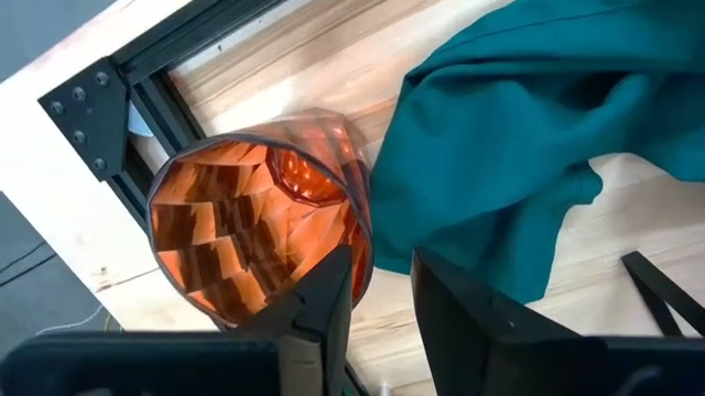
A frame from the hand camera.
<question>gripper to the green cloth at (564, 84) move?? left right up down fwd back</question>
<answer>Right: 9.1 centimeters; up: 5.0 centimeters; forward: 8.5 centimeters</answer>
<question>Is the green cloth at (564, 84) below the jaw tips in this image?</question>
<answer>No</answer>
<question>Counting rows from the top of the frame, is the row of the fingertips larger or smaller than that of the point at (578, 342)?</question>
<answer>Smaller</answer>
